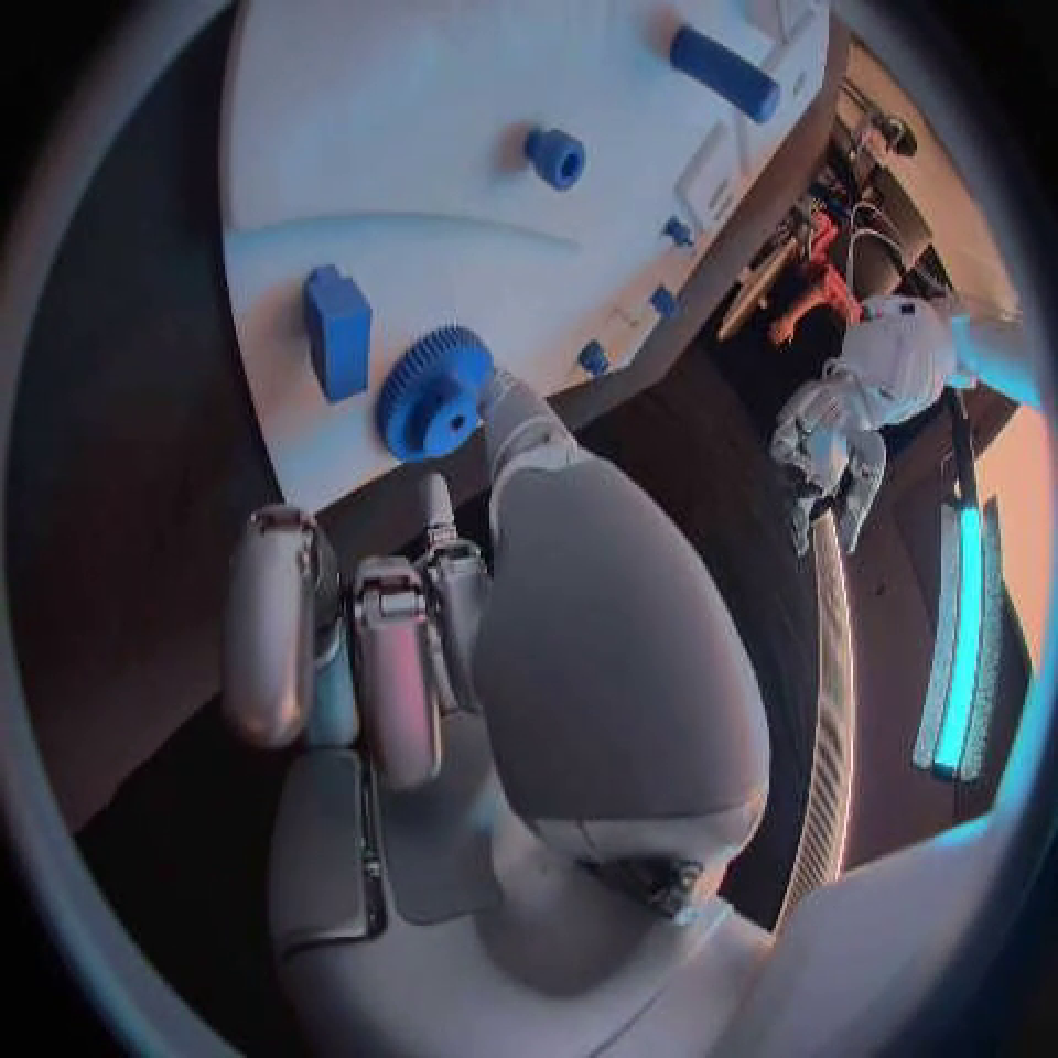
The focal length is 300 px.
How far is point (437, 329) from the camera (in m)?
0.113
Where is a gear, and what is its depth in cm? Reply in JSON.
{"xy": [435, 391], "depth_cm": 11.8}
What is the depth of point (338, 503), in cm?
15.4
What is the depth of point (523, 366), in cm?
18.7
